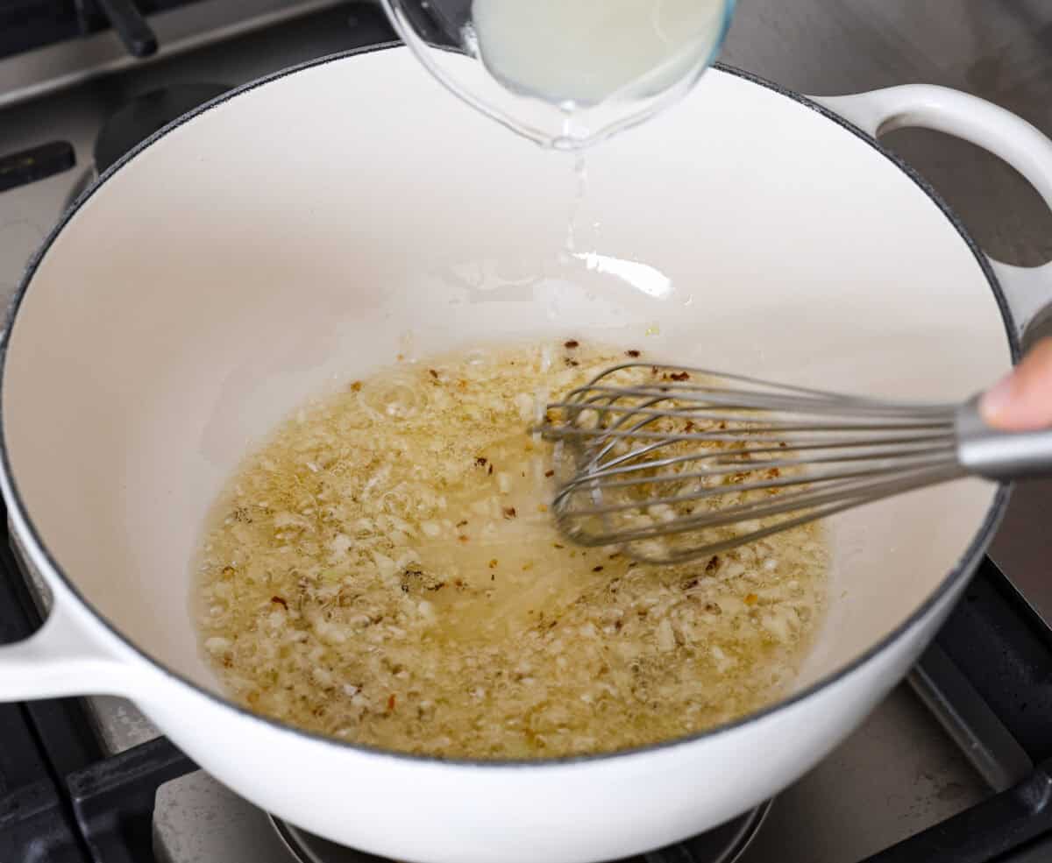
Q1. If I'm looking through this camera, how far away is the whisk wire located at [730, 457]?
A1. about 54 centimetres

